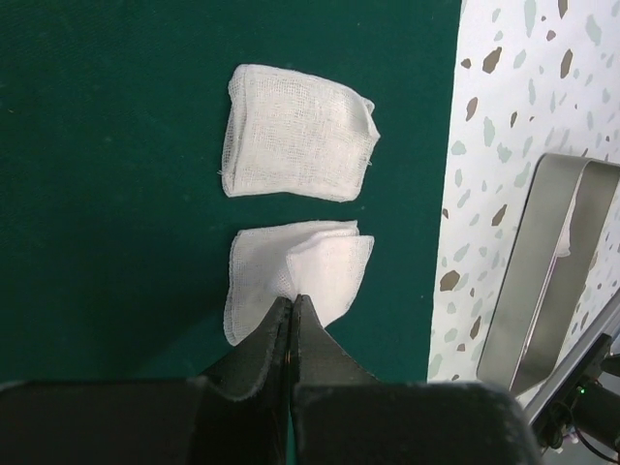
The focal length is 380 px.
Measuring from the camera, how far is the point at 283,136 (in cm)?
14.8

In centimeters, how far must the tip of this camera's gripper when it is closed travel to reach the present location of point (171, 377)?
6.3

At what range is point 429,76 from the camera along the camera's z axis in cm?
18.6

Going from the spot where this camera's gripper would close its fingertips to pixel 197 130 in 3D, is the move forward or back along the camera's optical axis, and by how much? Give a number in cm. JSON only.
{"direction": "back", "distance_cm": 1.8}

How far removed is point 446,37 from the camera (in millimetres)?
185

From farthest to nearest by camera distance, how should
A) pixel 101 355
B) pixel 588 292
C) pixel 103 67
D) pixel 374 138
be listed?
pixel 588 292 > pixel 374 138 > pixel 101 355 > pixel 103 67

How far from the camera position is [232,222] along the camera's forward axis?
148mm

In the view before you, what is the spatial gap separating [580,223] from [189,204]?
1.113 feet

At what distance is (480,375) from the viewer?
1.063ft

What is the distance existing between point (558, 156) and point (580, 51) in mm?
76

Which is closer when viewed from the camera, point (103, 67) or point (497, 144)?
point (103, 67)

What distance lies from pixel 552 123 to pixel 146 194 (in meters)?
0.285

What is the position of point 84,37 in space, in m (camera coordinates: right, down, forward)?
(-0.065, -0.055, 0.104)

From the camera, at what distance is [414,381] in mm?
265

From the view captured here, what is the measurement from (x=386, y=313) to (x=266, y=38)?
157 mm

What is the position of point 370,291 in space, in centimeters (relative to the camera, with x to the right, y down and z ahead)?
(3.0, 3.0, 20.8)

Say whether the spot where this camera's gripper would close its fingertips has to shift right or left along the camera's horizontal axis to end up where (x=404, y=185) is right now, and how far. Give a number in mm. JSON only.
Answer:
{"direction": "right", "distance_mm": 55}

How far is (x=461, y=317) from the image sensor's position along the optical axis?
0.919 ft

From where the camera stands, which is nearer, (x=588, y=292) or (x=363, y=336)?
(x=363, y=336)

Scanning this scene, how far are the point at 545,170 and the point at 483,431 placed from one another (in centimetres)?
29.7

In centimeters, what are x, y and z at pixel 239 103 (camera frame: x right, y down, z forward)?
(-2.7, -4.7, 13.3)

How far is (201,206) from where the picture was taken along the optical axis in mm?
139

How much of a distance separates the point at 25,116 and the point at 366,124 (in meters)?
0.123

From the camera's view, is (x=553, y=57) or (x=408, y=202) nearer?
(x=408, y=202)

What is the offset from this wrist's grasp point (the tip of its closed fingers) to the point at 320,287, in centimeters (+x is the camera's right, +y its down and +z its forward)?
(1.0, -0.3, 0.6)

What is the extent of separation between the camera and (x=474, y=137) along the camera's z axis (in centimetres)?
22.7

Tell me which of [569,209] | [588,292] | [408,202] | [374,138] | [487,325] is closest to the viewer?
[374,138]
